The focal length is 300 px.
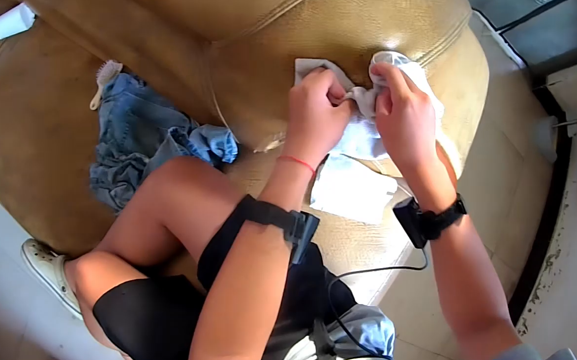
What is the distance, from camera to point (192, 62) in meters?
0.537

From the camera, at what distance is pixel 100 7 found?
504 mm

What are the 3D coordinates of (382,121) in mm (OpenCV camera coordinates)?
(116, -72, 356)

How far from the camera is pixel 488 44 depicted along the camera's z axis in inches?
52.44

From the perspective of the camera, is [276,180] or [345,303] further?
[345,303]

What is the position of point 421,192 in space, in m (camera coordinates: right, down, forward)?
(0.159, 0.014, 0.337)

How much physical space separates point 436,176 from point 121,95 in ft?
2.260

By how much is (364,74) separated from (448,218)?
0.217m

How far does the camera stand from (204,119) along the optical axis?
0.622 m

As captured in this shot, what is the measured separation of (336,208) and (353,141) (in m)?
0.196

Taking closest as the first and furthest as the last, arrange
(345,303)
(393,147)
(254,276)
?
1. (254,276)
2. (393,147)
3. (345,303)

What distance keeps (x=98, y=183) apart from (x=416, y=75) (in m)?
0.706

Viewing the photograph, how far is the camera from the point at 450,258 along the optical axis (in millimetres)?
325

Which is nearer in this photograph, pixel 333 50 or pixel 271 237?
pixel 271 237

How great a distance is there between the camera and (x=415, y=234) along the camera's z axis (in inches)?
14.83

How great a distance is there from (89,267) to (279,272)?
399mm

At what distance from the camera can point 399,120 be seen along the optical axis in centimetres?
32.9

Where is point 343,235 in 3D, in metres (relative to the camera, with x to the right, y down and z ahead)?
(0.117, 0.116, 0.620)

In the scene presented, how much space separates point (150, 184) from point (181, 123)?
0.269 metres

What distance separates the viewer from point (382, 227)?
2.117 ft

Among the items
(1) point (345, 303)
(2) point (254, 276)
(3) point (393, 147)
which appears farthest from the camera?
(1) point (345, 303)

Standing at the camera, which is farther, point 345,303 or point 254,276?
point 345,303

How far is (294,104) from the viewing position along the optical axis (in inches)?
14.34
